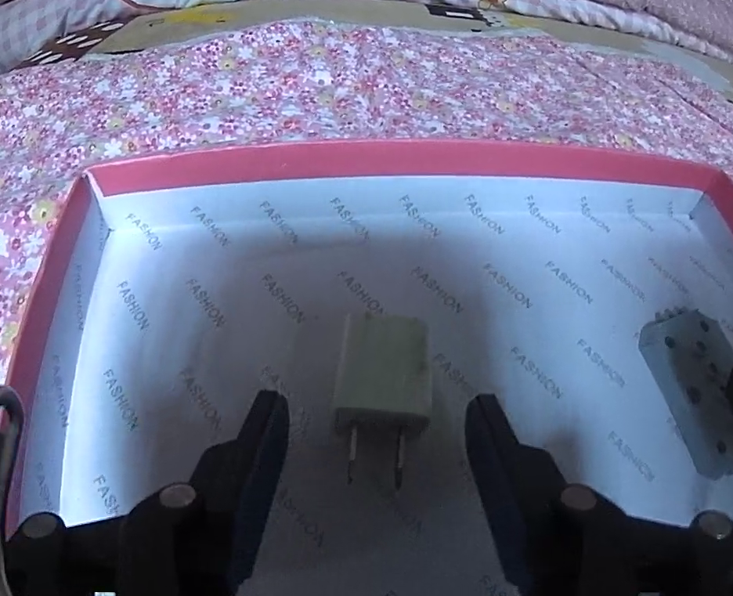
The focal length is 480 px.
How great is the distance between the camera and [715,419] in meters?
0.136

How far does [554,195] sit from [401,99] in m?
0.141

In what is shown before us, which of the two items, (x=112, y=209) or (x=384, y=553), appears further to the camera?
(x=112, y=209)

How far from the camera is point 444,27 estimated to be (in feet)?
1.618

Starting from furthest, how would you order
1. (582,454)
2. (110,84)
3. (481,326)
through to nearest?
(110,84)
(481,326)
(582,454)

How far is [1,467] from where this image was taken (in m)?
0.070

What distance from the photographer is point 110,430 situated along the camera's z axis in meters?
0.128

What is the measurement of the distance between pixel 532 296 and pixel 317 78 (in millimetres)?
213

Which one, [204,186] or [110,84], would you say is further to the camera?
[110,84]

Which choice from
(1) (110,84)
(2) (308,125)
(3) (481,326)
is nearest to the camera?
(3) (481,326)

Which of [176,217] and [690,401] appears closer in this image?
[690,401]

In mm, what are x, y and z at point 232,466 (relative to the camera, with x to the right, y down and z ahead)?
(-26, 33, 88)

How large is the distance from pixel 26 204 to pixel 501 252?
0.677 feet

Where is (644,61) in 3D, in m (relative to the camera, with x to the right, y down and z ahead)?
(0.329, -0.278, 0.448)

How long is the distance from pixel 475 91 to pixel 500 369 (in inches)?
9.34

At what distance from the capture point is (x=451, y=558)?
11.7 centimetres

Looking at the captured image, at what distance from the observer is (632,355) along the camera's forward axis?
15.6 cm

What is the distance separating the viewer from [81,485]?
0.117 m

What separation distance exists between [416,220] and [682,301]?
0.119 m

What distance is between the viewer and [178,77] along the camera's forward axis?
0.954ft

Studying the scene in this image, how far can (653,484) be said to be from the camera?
12.9cm

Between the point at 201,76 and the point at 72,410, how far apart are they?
24.8 centimetres

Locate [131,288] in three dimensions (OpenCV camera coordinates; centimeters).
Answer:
(-8.4, -0.3, 15.7)
